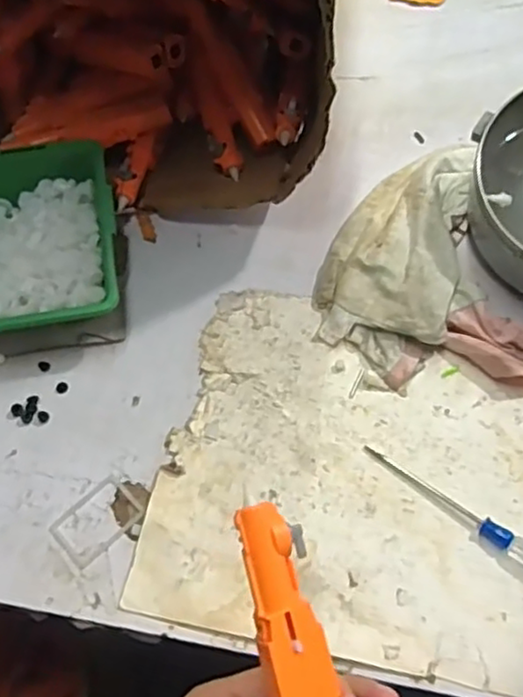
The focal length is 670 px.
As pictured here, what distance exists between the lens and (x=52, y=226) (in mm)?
432

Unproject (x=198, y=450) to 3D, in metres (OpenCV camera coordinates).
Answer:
(-0.037, 0.060, 0.395)

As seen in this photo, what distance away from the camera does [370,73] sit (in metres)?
0.54

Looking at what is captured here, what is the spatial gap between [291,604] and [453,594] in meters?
0.13

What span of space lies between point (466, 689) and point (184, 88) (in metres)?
0.42

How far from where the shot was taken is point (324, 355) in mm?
421

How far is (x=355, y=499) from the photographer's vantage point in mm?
376

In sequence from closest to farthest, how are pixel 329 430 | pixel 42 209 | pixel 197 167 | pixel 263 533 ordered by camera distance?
pixel 263 533 < pixel 329 430 < pixel 42 209 < pixel 197 167

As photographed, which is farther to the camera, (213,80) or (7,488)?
(213,80)

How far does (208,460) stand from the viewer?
15.41 inches

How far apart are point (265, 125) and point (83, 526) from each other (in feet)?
0.95

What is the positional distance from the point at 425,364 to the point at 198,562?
17.9 cm

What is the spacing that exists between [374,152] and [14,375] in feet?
0.99

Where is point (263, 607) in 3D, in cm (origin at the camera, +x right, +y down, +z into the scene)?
(0.1, 9.9, 25.8)

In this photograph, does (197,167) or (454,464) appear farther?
(197,167)

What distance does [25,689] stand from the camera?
776 millimetres

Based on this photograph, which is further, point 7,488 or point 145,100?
point 145,100

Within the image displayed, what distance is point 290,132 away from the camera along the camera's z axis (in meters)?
0.44

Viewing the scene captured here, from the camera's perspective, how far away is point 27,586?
0.36 meters

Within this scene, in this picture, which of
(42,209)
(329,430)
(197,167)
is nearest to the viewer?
(329,430)

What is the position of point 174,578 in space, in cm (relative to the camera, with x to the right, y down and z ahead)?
(-4.6, 12.2, 36.0)

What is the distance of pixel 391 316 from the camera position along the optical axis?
1.346 ft

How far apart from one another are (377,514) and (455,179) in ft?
0.79
